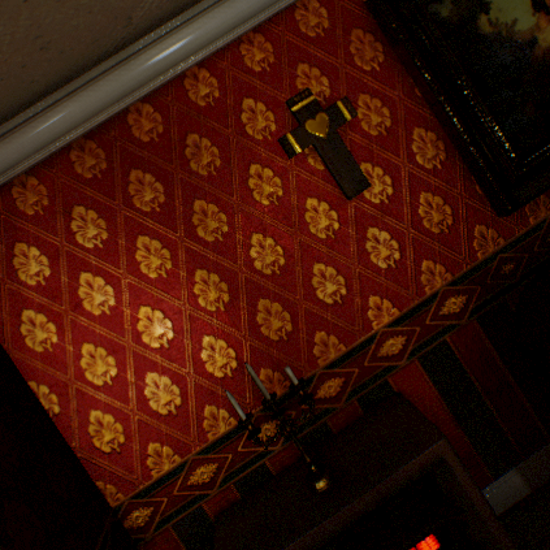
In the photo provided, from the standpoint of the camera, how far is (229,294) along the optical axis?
2271mm

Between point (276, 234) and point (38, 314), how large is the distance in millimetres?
1334

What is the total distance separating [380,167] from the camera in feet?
7.52

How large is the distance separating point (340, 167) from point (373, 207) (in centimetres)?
30

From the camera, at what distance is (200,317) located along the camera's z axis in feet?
7.44

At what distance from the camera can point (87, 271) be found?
216cm

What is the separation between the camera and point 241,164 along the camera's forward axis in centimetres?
219

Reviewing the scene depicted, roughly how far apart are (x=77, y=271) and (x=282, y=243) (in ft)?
3.64

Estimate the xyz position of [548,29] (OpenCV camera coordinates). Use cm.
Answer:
(152, -138, 229)

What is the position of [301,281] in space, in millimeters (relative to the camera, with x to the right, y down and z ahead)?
(138, 24, 2312)

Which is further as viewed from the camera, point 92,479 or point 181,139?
point 92,479

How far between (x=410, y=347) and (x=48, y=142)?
2.24 m

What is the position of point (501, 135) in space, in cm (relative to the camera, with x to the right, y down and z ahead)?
(123, -77, 229)

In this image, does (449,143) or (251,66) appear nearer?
(251,66)

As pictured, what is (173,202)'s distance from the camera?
2.17 metres

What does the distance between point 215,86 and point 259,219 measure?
2.48 feet

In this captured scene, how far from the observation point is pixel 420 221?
2.35m

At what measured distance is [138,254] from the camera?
7.17 ft

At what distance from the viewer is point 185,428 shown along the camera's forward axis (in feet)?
7.63

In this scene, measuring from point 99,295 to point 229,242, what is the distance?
2.46 feet

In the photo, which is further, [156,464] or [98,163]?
[156,464]
